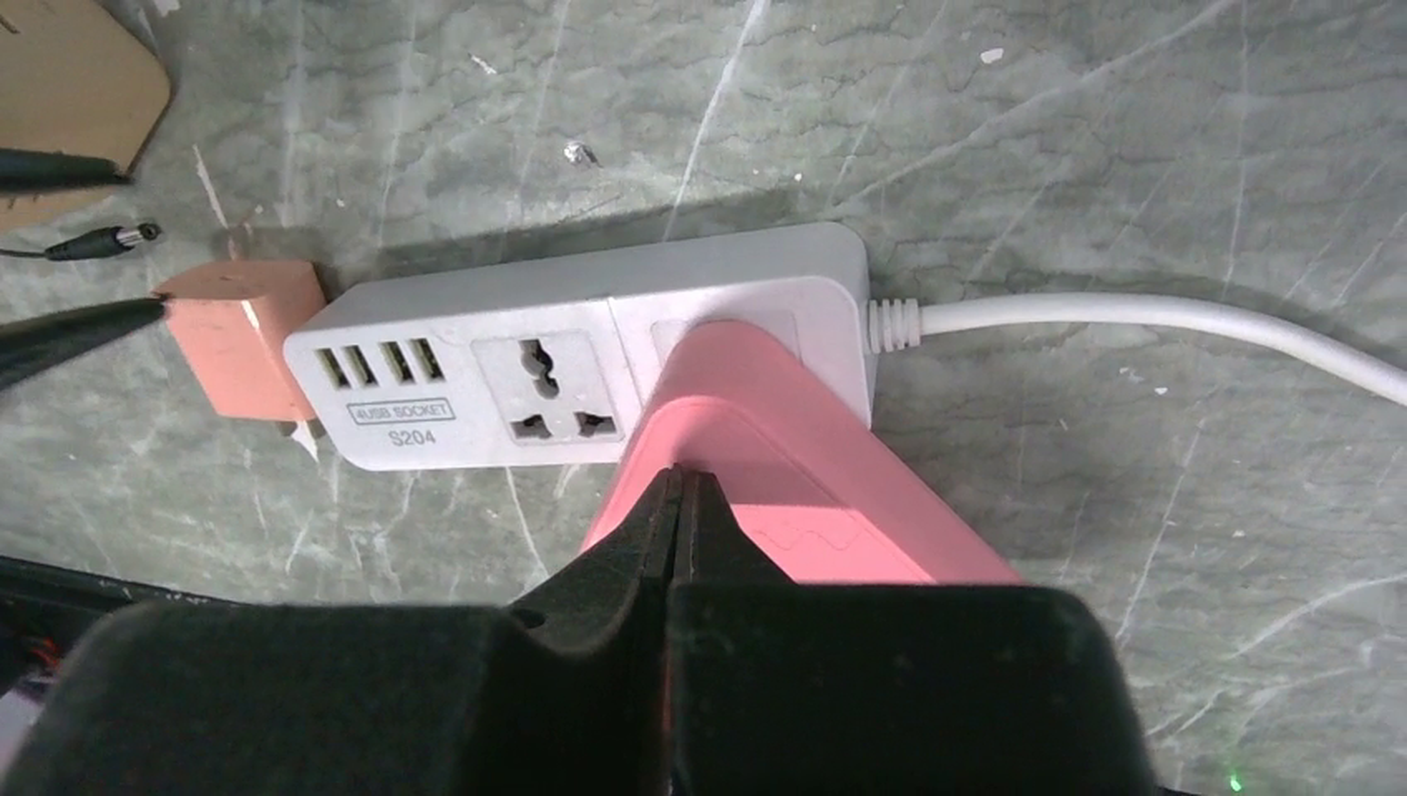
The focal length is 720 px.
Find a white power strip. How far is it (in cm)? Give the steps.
Pixel: (481, 365)
Opposite edges: (568, 257), (596, 461)
Size in the image = √((596 - 568)² + (461 - 257)²) = 206 px
Real size ≈ 5.5 cm
Depth = focal length × real size / size in the image = 720 × 5.5 / 206 = 19.2 cm
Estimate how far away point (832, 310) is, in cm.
15.7
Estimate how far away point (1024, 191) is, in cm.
16.5
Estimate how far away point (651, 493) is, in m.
0.125
